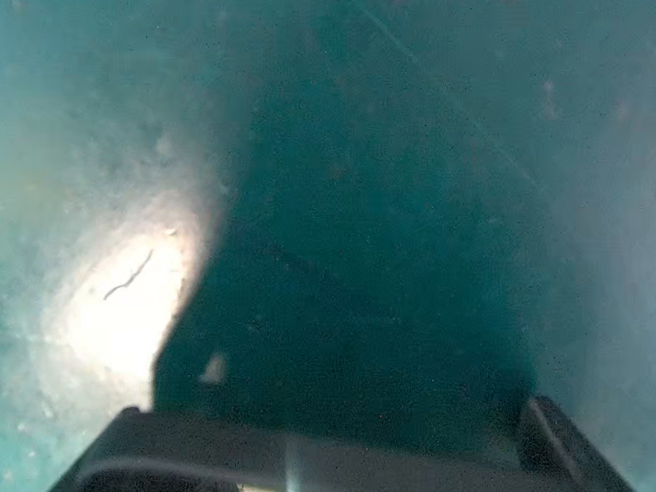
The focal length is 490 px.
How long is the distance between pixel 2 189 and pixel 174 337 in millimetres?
42

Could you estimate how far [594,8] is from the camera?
0.246 feet

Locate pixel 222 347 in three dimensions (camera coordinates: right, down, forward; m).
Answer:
(-0.021, 0.018, 0.103)

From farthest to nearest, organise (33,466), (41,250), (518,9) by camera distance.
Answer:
(33,466) → (41,250) → (518,9)

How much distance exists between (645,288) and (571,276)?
14 millimetres

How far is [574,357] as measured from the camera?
10.0cm

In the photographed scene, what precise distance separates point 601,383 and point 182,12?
102 mm

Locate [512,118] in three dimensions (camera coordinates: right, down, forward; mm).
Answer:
(32, -21, 82)

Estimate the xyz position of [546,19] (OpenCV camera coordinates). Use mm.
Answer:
(36, -35, 76)

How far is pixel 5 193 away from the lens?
9.2cm

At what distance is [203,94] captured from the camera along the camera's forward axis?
0.08 meters

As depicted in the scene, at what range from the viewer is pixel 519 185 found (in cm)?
8.7

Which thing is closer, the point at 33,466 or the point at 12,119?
the point at 12,119

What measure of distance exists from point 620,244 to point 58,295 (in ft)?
0.35

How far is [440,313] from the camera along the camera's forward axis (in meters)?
0.10

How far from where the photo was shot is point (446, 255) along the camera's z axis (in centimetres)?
9.3

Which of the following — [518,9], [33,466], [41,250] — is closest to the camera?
[518,9]

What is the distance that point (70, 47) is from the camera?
81 mm

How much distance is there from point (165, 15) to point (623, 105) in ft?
0.26

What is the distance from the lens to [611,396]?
10.3 centimetres

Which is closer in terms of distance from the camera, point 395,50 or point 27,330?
point 395,50

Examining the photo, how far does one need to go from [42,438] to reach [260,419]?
0.05 meters
